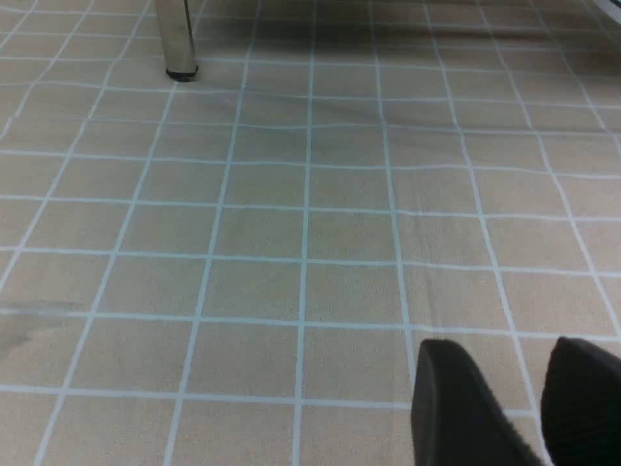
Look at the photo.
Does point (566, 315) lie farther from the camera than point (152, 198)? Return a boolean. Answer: false
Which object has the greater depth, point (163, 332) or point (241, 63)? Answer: point (241, 63)
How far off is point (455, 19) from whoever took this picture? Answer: 503 millimeters
